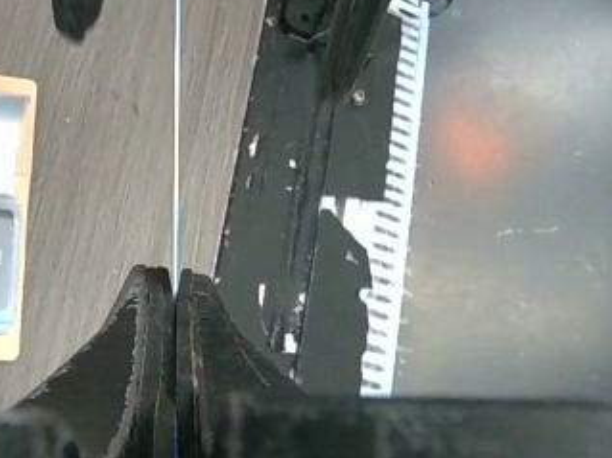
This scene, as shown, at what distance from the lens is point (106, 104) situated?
0.435 m

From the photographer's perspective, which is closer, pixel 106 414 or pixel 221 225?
pixel 106 414

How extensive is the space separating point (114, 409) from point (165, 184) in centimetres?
37.5

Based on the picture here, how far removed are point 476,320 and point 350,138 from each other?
148 millimetres

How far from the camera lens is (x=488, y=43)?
1.959ft

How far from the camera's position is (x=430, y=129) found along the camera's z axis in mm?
549

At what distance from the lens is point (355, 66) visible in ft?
0.471

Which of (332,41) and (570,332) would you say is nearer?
(332,41)

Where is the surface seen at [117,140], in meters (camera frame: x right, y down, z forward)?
(-0.111, -0.052, 0.434)

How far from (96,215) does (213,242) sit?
0.238ft

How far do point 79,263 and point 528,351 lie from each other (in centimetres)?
31.2

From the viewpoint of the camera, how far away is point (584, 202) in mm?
604

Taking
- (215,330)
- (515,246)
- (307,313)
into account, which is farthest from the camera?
(515,246)

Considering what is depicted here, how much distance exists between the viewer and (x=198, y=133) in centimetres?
46.1

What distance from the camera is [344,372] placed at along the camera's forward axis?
46.9cm

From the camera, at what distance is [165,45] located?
46.4cm

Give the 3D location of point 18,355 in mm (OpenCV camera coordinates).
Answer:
(-150, 67, 380)

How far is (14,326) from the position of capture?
378 mm

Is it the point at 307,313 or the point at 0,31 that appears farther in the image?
the point at 307,313

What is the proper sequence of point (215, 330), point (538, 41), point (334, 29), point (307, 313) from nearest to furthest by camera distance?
point (215, 330) → point (334, 29) → point (307, 313) → point (538, 41)

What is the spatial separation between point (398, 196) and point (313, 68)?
10.4 cm

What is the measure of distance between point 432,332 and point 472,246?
0.072 metres

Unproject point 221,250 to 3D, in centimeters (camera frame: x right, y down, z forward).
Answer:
(-5.1, 1.3, 45.2)
